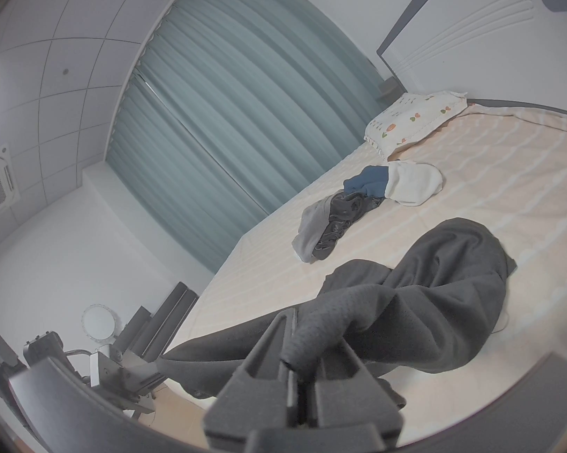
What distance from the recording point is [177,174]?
202.7 centimetres

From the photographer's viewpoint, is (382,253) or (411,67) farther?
(411,67)

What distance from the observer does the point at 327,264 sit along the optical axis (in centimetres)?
50.6

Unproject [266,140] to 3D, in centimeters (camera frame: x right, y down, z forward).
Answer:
(-17.1, -81.2, 159.6)

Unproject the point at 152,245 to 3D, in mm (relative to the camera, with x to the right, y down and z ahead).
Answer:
(-1982, 312, 2411)

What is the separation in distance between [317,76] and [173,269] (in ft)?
9.942

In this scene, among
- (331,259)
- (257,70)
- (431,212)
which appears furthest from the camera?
(257,70)

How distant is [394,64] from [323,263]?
48.49 inches

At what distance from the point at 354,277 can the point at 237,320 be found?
50.6 cm

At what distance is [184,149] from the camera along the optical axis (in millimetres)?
1815

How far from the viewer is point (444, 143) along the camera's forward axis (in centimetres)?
42.4

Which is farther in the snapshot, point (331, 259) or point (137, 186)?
point (137, 186)

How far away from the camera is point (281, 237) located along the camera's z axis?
97.7cm

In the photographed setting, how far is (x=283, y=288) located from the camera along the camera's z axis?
0.583m

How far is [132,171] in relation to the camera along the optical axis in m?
2.176

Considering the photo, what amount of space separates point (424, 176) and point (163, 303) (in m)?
2.985

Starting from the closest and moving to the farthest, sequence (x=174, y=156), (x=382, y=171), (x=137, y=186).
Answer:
1. (x=382, y=171)
2. (x=174, y=156)
3. (x=137, y=186)

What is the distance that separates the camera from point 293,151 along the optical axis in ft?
5.261

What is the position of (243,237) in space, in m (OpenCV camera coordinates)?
(-0.402, 0.114, 1.818)

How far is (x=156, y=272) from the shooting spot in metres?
2.367

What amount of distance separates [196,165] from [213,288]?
141.3 cm

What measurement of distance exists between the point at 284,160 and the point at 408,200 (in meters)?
1.439

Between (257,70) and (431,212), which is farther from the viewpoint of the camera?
(257,70)
